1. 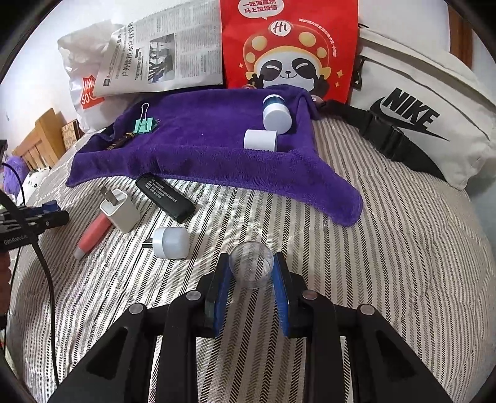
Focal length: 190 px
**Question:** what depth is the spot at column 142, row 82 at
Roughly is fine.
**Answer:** 266 millimeters

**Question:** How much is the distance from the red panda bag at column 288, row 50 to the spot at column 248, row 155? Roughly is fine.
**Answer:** 237 millimeters

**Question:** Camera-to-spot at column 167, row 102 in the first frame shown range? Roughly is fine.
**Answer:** 305 millimeters

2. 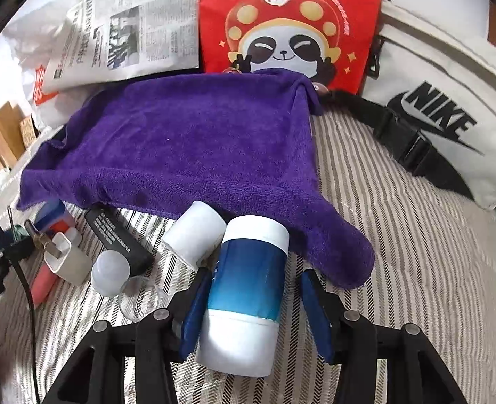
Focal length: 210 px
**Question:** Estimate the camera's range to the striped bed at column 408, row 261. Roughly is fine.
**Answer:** 121 millimeters

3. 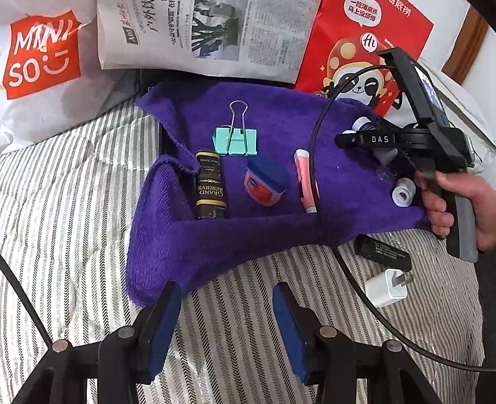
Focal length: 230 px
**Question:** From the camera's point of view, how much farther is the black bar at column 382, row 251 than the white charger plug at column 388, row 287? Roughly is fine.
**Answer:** 41 millimeters

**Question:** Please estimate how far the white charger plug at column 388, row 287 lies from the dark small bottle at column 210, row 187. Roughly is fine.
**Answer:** 164 millimeters

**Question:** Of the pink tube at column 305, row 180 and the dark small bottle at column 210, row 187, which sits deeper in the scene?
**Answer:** the pink tube

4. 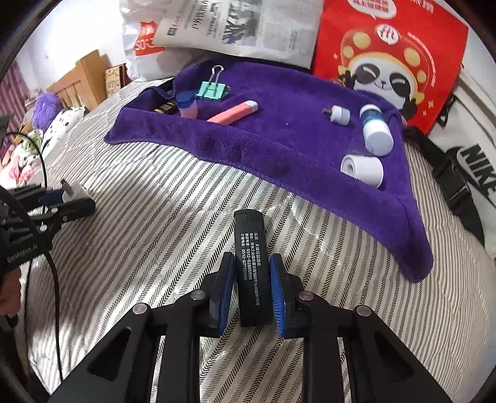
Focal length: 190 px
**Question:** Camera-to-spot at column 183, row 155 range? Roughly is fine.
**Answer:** 177 millimeters

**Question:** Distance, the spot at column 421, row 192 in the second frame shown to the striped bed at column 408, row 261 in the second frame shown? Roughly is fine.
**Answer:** 96 millimeters

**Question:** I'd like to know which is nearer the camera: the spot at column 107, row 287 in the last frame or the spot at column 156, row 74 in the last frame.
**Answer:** the spot at column 107, row 287 in the last frame

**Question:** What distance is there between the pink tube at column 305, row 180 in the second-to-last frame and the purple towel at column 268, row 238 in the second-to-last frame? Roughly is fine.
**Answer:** 85 millimeters

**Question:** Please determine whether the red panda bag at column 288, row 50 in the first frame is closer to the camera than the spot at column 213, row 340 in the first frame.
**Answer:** nope

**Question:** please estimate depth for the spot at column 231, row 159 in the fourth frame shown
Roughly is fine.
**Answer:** 157 millimeters

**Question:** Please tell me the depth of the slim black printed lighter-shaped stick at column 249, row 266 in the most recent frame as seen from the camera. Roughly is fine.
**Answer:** 117 millimeters

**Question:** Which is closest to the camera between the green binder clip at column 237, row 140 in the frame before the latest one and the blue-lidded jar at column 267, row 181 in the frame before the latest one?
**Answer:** the blue-lidded jar

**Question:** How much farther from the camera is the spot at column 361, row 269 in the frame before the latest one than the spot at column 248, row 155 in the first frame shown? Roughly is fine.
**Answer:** 41 millimeters

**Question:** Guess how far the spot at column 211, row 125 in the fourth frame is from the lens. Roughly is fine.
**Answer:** 144 millimeters

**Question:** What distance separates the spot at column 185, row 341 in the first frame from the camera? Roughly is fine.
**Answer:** 51 millimeters

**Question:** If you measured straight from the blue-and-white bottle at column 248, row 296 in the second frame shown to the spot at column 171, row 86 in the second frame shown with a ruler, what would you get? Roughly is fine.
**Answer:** 296 millimeters

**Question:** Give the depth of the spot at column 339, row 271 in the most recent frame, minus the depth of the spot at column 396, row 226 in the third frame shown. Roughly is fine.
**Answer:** -96 millimeters

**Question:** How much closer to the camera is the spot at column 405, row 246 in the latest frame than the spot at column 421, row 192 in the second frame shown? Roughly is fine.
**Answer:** 56 millimeters

